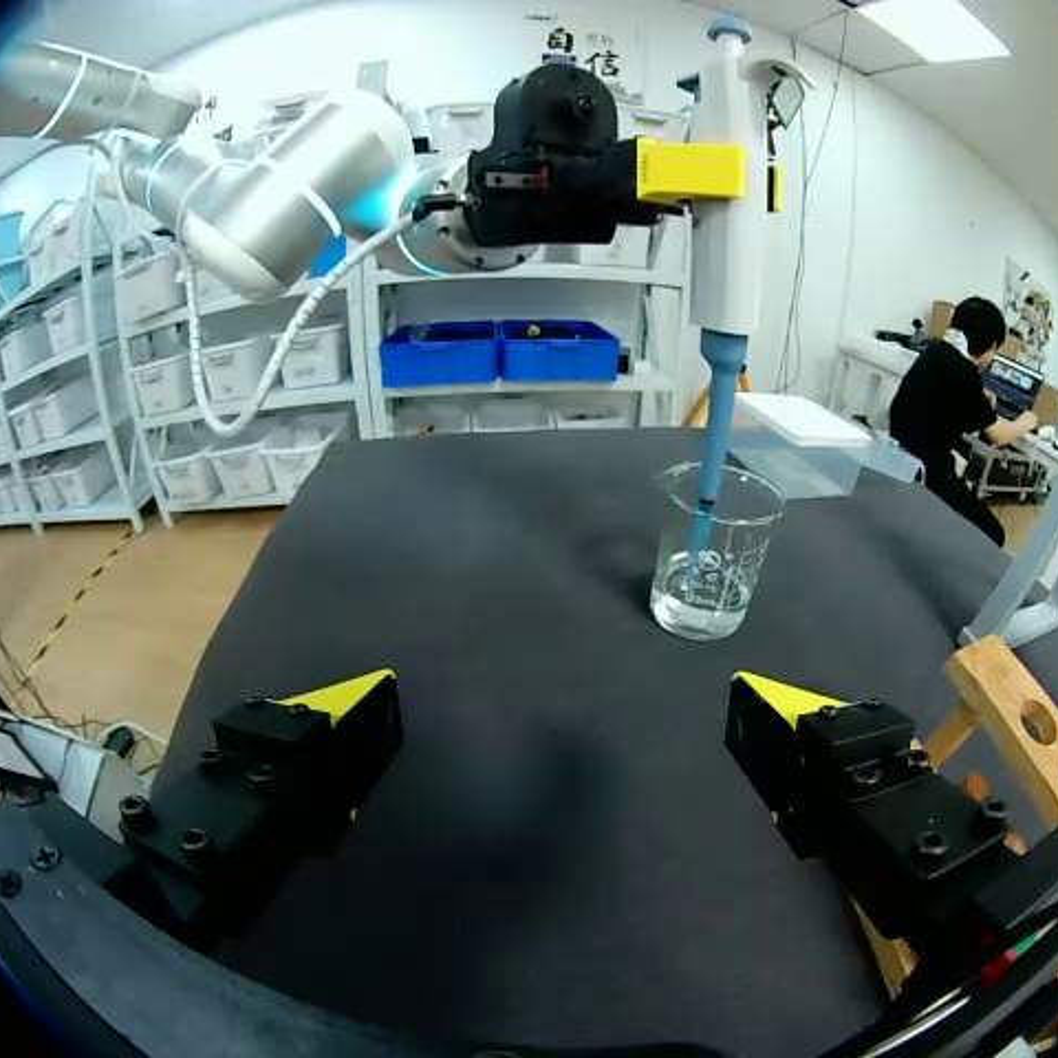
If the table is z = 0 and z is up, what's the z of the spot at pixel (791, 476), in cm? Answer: Around 2.0 cm
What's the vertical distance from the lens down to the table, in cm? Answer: Around 18.3 cm
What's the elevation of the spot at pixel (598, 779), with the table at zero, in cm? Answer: Around 0.0 cm
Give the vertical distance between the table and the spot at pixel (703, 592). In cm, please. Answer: Around 3.5 cm
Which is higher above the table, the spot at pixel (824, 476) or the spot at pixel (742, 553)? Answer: The spot at pixel (742, 553)
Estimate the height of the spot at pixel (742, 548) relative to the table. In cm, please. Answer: Around 6.4 cm
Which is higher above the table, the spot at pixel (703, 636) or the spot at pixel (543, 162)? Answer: The spot at pixel (543, 162)
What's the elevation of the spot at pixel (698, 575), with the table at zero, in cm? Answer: Around 4.5 cm
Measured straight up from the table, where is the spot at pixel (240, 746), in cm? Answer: Around 10.8 cm
